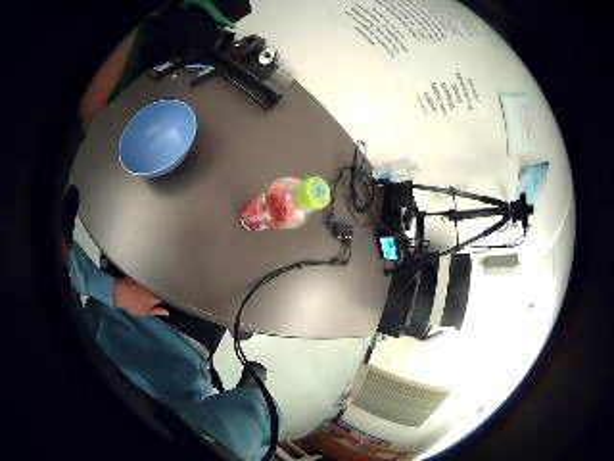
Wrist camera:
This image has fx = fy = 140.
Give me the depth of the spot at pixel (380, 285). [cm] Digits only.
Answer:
62.8
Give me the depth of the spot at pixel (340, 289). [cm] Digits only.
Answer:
46.0
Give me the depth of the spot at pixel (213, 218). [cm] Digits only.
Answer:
24.6
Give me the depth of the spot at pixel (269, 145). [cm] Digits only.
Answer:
34.2
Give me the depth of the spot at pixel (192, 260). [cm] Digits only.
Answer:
20.9
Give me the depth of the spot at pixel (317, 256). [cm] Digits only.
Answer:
40.7
